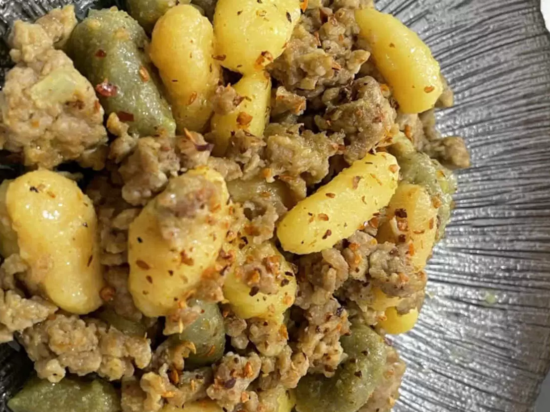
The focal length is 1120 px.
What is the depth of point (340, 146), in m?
0.31
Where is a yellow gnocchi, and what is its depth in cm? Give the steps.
Location: (176, 241)
Edges: (141, 311), (213, 170)
Span in pixels = sqrt((213 - 141)**2 + (311 - 170)**2) = 158 px
Real span ~ 3.7 cm
Depth = focal length * real span / span in pixels = 1120 * 3.7 / 158 = 26.2 cm
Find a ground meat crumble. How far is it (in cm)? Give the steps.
Location: (38, 112)
Edges: (34, 23), (52, 166)
Span in pixels = sqrt((52 - 34)**2 + (166 - 23)**2) = 144 px
Real span ~ 3.4 cm
Depth = focal length * real span / span in pixels = 1120 * 3.4 / 144 = 26.4 cm
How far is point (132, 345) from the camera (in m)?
0.28
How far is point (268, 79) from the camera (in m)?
0.30
